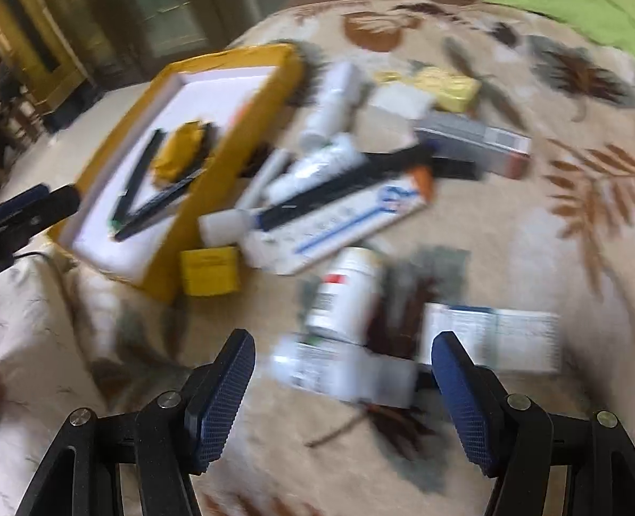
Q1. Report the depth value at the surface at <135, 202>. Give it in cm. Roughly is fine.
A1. 33

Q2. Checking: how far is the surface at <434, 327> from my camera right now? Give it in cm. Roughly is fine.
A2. 17

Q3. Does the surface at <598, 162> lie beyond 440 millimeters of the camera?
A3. No

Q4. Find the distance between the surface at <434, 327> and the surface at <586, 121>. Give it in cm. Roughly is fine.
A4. 27

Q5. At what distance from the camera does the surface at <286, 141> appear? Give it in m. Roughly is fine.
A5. 0.31

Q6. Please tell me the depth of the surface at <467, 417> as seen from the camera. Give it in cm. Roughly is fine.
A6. 8

